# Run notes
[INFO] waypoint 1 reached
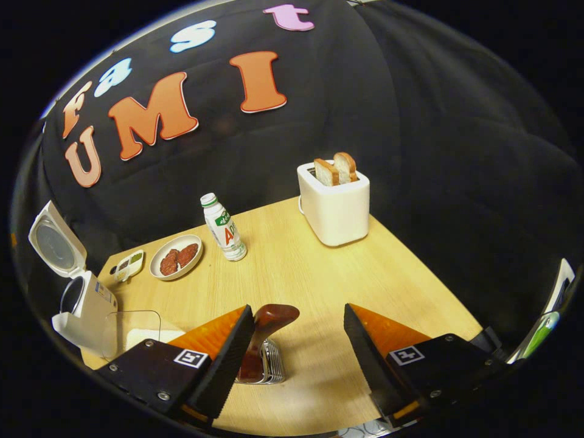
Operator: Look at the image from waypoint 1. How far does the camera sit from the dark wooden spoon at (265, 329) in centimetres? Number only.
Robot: 13.5
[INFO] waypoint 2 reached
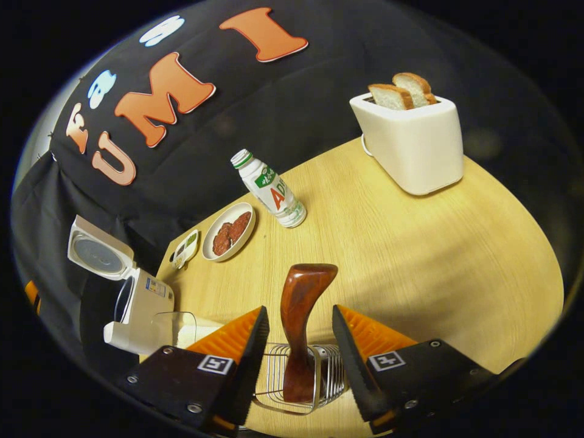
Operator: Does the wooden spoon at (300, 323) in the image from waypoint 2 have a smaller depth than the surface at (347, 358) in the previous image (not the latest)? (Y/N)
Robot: Y.
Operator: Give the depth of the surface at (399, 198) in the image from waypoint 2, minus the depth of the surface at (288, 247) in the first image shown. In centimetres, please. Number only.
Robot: -18.7
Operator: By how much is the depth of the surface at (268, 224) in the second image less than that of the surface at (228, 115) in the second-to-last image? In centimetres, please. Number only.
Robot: 9.2
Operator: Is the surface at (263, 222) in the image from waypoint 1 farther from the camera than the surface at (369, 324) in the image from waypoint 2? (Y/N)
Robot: Y.
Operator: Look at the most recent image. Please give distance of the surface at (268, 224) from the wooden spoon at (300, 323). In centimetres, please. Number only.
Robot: 37.0
